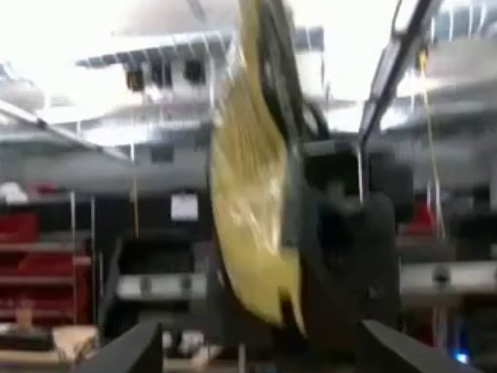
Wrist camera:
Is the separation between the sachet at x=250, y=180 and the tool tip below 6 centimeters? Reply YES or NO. YES
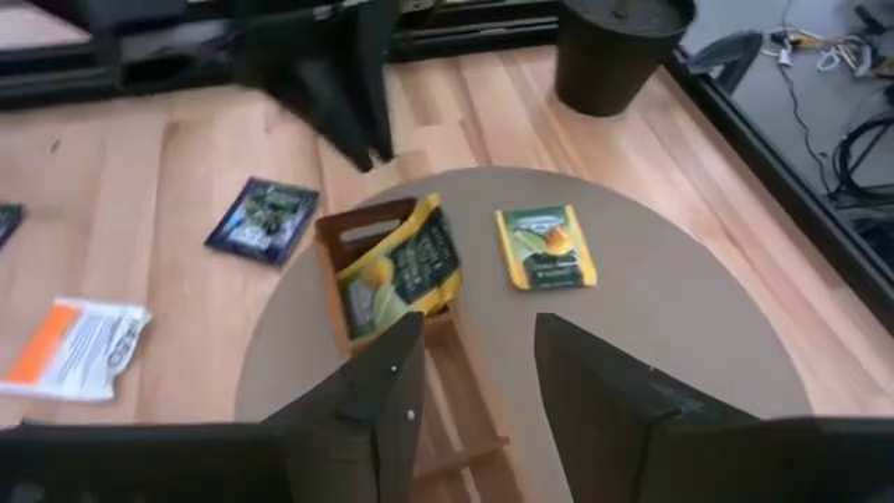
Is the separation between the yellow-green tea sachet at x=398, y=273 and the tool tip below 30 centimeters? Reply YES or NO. YES
